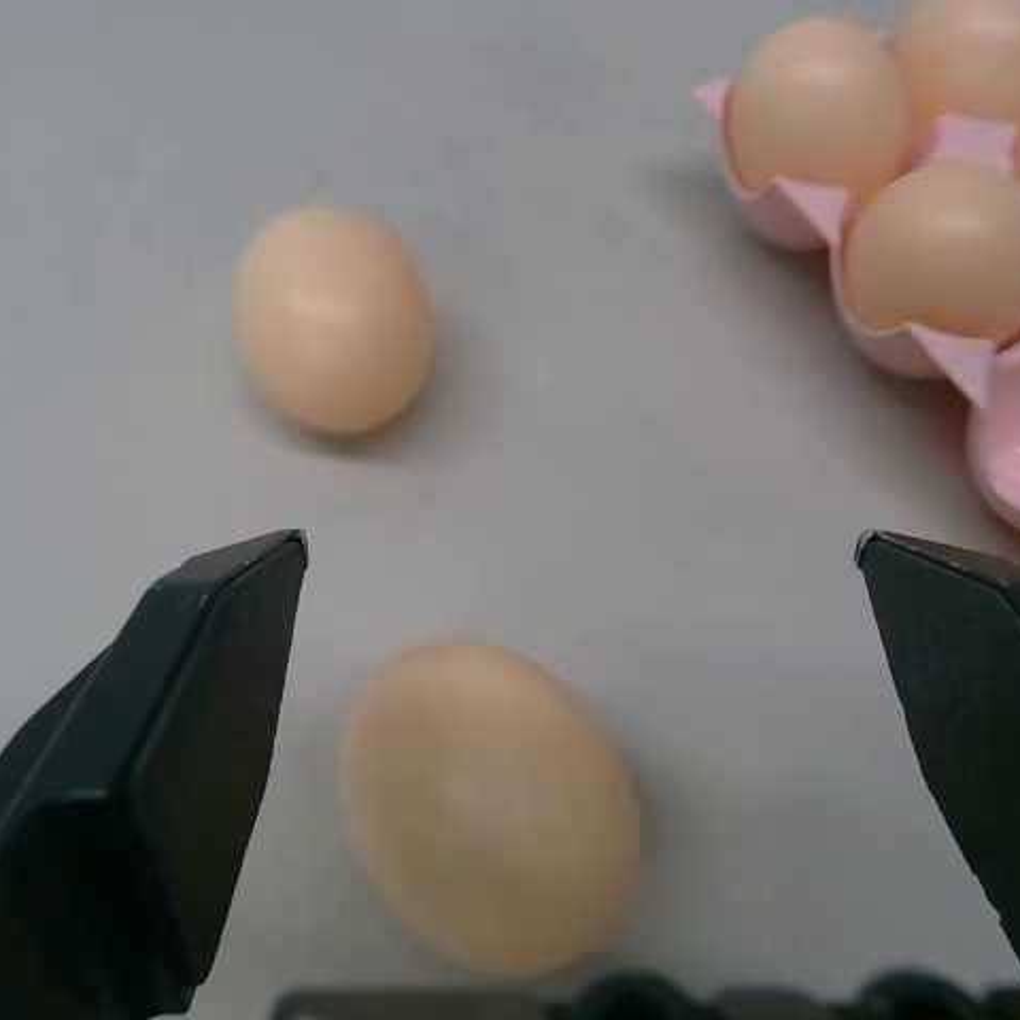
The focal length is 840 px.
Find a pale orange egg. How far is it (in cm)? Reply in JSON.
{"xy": [817, 111], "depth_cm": 17.5}
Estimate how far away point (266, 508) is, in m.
0.16
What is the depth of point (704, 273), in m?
0.20
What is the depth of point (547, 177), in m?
0.22
